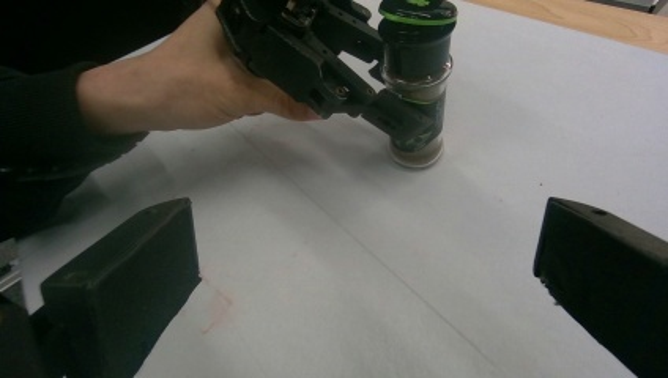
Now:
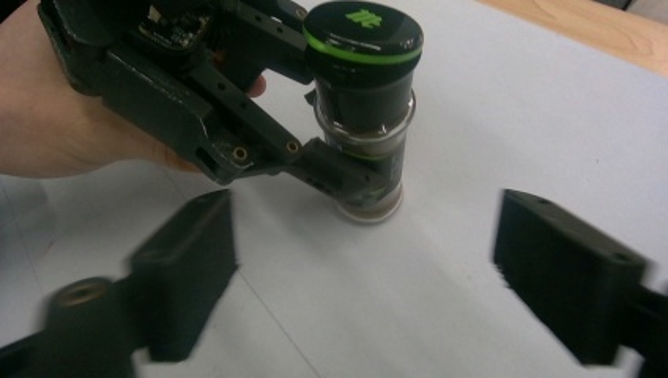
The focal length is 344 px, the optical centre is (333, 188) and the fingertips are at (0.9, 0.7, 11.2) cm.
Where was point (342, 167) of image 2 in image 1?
[402, 107]
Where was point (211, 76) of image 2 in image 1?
[318, 45]
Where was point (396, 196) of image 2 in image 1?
[438, 145]
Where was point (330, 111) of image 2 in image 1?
[393, 68]
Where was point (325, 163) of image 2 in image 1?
[391, 104]
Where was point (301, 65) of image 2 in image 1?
[366, 47]
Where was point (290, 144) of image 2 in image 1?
[369, 90]
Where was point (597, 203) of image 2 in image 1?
[603, 145]
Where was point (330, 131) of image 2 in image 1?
[393, 84]
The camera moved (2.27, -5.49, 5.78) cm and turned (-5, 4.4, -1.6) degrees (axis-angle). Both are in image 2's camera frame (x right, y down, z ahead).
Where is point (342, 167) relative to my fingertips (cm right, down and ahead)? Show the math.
Same point in image 1: (402, 107)
Lens distortion: small
Corrected for the turn = (402, 107) rotated by (5, -4.4, 1.6) degrees = (379, 77)
Disparity in y = 77 - 167 = -90 px
Pixels from centre = 77 - 188 = -111 px
Depth = (focal length * move down - pixels from centre * move ahead) / disparity = (344 * (-5.49) - (-111) * 5.78) / (-90) = (-1888.56 - (-641.58)) / (-90) = -1246.98 / (-90) = 13.9 cm
Right of the camera = (x - centre x) * depth / focal length = (342 - 333) * 13.9 / 344 = 0.4 cm
Down from the camera = (y - centre y) * depth / focal length = (167 - 188) * 13.9 / 344 = -0.8 cm
Offset = (right, down, depth) - fingertips = (0.4, -0.8, 13.9) - (0.9, 0.7, 11.2) = (-0.5, -1.5, 2.7) cm
Would closing now pinch that exact spot? no
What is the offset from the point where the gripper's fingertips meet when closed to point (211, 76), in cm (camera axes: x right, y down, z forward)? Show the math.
Same point in image 1: (318, 45)
Lens distortion: small
Corrected for the turn = (318, 45) rotated by (5, -4.4, 1.6) degrees = (295, 7)
Disparity in x = 295 - 211 = 84 px
Pixels from centre = 295 - 333 = -38 px
Depth = (focal length * move right - pixels from centre * move ahead) / disparity = (344 * 2.27 - (-38) * 5.78) / 84 = (780.88 - (-219.64)) / 84 = 1000.52 / 84 = 11.9 cm
Right of the camera = (x - centre x) * depth / focal length = (211 - 333) * 11.9 / 344 = -4.2 cm
Down from the camera = (y - centre y) * depth / focal length = (76 - 188) * 11.9 / 344 = -3.9 cm
Offset = (right, down, depth) - fingertips = (-4.2, -3.9, 11.9) - (0.9, 0.7, 11.2) = (-5.1, -4.6, 0.7) cm
Would closing now pinch that exact spot? no
